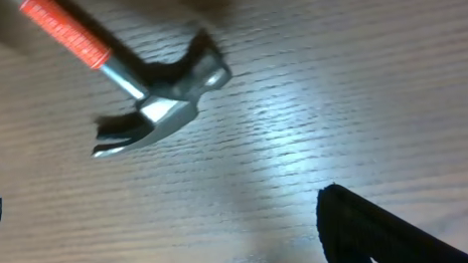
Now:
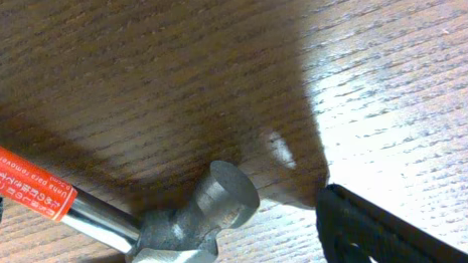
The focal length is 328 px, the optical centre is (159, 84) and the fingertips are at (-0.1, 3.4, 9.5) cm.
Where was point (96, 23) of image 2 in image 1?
out of view
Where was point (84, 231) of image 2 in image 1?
[113, 77]
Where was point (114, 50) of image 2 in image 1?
out of view
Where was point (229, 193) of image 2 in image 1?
[215, 62]
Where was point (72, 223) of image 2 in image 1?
[106, 71]
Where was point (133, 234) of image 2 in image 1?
[144, 88]
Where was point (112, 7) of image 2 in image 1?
out of view
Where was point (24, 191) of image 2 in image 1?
[80, 40]
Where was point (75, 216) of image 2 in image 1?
[108, 67]
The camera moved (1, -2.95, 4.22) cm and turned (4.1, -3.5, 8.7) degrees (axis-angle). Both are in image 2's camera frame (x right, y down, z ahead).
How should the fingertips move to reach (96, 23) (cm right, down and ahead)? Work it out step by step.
Same point in image 1: out of view, so can't triangulate
Depth by eye ~ 7.7 cm
Right of the camera = (x - centre x) * depth / focal length = (96 - 159) * 7.7 / 328 = -1.5 cm
Down from the camera = (y - centre y) * depth / focal length = (23 - 84) * 7.7 / 328 = -1.4 cm
Offset = (right, down, depth) - fingertips = (-1.5, -1.4, 7.7) - (-0.1, 3.4, 9.5) = (-1.4, -4.8, -1.8) cm
Would the fingertips close on that exact spot? no
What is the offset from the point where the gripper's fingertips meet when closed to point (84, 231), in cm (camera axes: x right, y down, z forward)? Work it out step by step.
Same point in image 1: (113, 77)
Lens distortion: small
With the camera's turn undone = (113, 77) rotated by (-4.1, 3.5, -8.7) degrees = (134, 106)
Parallax in y = 106 - 231 = -125 px
Pixels from centre = 106 - 84 = 22 px
Depth = (focal length * move down - pixels from centre * move ahead) / parallax = (328 * (-2.95) - 22 * 4.22) / (-125) = (-967.6 - 92.84) / (-125) = -1060.44 / (-125) = 8.5 cm
Right of the camera = (x - centre x) * depth / focal length = (84 - 159) * 8.5 / 328 = -1.9 cm
Down from the camera = (y - centre y) * depth / focal length = (231 - 84) * 8.5 / 328 = 3.8 cm
Offset = (right, down, depth) - fingertips = (-1.9, 3.8, 8.5) - (-0.1, 3.4, 9.5) = (-1.8, 0.4, -1.0) cm
Would the fingertips close on that exact spot? yes
